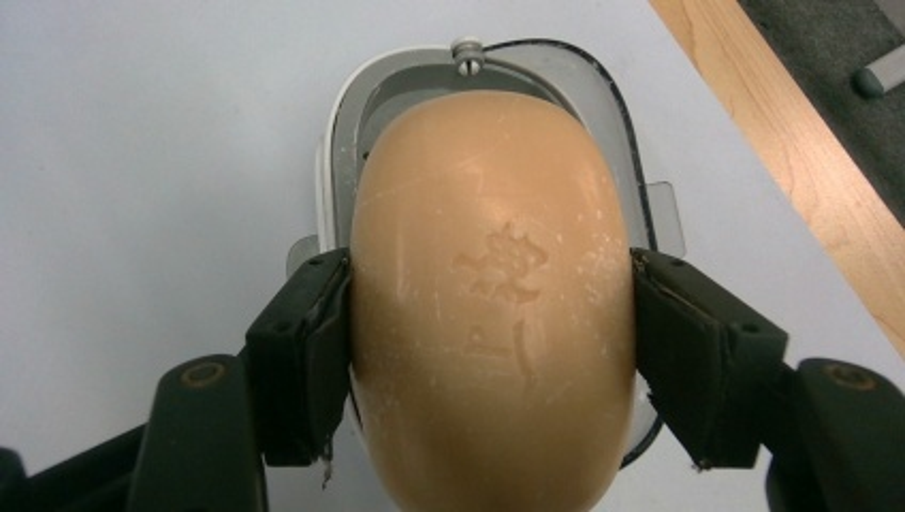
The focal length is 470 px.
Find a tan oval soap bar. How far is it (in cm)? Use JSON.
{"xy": [494, 327], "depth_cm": 7.0}
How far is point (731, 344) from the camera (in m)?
0.07
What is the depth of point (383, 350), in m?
0.08
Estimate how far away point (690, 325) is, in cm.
7.1
